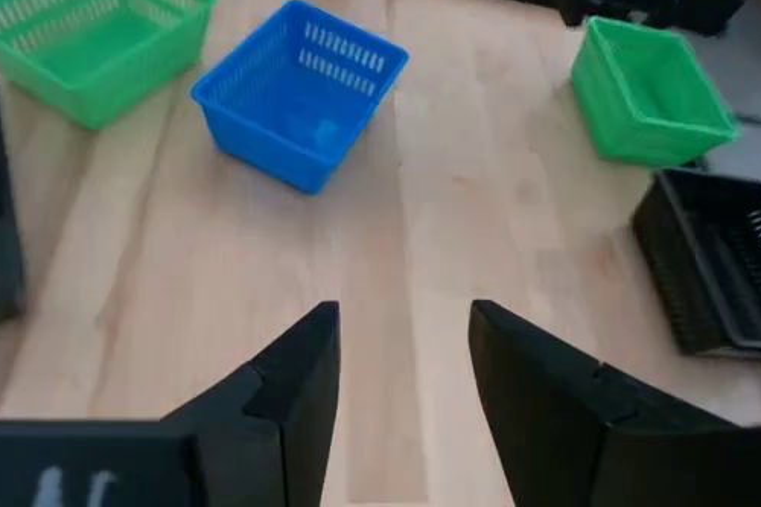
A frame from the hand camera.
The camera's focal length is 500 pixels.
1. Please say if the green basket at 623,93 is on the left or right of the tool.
right
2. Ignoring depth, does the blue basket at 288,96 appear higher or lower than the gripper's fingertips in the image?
higher
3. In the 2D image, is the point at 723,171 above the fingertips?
yes
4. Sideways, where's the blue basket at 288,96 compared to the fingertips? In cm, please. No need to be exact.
7 centimeters left
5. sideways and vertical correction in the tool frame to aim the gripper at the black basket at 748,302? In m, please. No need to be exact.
0.31 meters right, 0.14 meters down
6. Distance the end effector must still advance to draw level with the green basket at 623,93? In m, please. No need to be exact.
0.36 meters
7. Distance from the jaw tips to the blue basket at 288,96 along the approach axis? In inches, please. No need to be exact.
14 inches
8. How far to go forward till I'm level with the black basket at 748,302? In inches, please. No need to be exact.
10 inches
